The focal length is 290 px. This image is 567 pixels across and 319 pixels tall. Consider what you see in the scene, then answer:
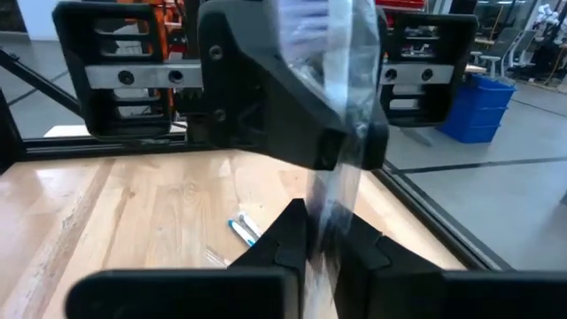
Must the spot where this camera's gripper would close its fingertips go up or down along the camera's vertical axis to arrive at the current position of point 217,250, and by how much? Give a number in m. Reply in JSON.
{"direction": "down", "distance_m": 0.109}

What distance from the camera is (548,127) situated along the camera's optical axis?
3669 millimetres

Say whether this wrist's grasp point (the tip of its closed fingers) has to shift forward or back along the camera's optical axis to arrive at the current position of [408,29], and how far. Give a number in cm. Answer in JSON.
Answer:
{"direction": "forward", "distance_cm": 3.9}

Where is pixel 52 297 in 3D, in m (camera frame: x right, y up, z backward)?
(-0.268, -0.158, -0.326)

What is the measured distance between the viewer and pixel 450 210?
6.452 feet

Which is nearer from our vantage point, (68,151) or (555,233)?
(68,151)

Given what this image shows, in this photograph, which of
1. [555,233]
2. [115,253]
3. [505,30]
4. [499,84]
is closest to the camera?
[115,253]

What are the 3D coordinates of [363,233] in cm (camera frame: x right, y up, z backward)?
(2.1, -1.9, -7.4)

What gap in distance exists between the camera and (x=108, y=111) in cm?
13.8

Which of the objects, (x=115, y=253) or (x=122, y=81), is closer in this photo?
(x=122, y=81)

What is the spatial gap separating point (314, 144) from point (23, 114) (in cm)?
361.0

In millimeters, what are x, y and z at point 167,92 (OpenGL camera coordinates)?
(-56, 33, -137)

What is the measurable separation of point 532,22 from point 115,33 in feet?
22.164

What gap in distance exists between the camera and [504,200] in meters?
2.126

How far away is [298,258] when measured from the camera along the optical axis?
62 mm

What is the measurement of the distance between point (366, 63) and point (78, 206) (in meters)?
0.541

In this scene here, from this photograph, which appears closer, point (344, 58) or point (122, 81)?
point (344, 58)

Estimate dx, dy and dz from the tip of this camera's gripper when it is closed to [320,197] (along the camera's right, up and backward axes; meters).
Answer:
(0.000, 0.008, 0.029)

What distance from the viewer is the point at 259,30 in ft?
0.326

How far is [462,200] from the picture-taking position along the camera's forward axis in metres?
2.086

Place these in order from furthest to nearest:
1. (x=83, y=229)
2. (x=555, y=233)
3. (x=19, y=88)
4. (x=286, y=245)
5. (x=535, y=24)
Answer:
1. (x=535, y=24)
2. (x=19, y=88)
3. (x=555, y=233)
4. (x=83, y=229)
5. (x=286, y=245)

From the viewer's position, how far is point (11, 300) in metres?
0.320

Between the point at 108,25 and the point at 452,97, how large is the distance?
173 mm

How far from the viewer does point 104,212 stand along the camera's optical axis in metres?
0.456

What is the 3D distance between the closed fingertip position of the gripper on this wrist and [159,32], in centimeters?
10.4

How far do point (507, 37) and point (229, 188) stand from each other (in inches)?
224.26

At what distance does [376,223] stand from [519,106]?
5.337 metres
